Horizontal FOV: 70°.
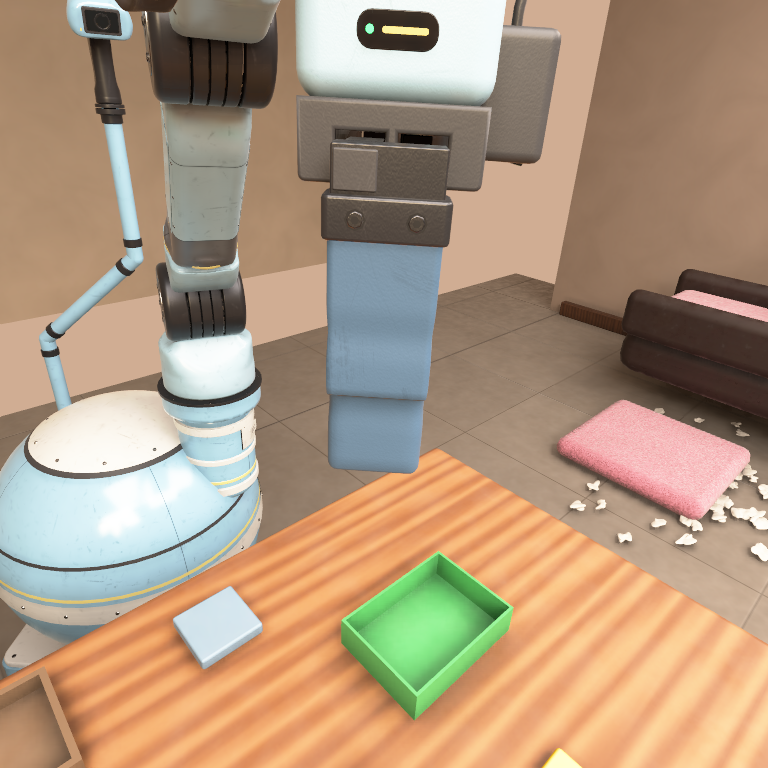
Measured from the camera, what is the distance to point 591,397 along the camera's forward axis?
2818mm

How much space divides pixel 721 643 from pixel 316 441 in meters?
1.882

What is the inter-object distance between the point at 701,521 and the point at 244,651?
196.3cm

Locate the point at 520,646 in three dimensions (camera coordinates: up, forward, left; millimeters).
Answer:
(-275, 570, -143)

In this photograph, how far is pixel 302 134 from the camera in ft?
0.450

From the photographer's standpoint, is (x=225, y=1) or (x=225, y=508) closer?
(x=225, y=1)

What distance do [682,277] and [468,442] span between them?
1.533 meters

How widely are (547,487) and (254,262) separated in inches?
122.69

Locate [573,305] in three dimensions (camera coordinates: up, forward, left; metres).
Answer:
(0.550, 3.814, -1.328)

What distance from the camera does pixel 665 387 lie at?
2958 mm

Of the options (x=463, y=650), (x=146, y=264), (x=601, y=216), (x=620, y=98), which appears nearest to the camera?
(x=463, y=650)

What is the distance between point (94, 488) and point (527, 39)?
39.17 inches

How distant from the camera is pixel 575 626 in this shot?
59.5 centimetres

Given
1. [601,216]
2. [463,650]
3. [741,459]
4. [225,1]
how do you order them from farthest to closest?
[601,216]
[741,459]
[463,650]
[225,1]

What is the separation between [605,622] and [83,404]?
993 millimetres

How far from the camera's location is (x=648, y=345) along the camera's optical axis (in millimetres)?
2556

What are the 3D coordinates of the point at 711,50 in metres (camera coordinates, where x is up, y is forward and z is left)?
(1.754, 2.861, -1.722)

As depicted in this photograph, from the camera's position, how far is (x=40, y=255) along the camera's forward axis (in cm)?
333.4

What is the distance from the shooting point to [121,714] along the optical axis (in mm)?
491

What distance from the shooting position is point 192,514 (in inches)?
39.38

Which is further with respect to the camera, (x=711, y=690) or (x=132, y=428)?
(x=132, y=428)

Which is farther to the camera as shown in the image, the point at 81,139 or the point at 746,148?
the point at 81,139

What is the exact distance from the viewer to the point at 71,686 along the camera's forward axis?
511 mm
